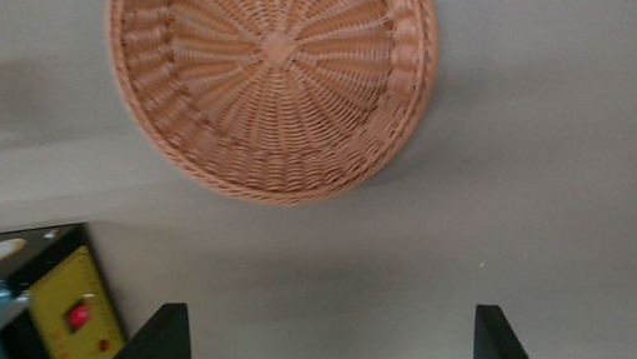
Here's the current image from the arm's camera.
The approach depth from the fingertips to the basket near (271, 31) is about 32.5 centimeters.
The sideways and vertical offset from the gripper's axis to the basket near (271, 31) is 8.2 centimeters to the left and 12.0 centimeters up.
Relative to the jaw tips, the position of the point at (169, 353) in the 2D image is lower.
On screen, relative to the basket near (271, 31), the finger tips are lower.
